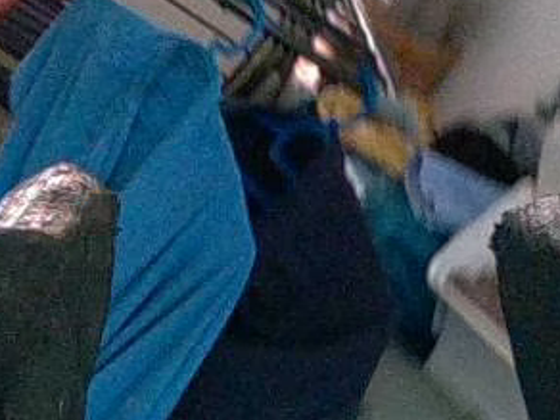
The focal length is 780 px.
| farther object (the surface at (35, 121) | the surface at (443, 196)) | the surface at (443, 196) |
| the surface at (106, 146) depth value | 798 millimeters |
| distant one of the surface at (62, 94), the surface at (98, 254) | the surface at (62, 94) |
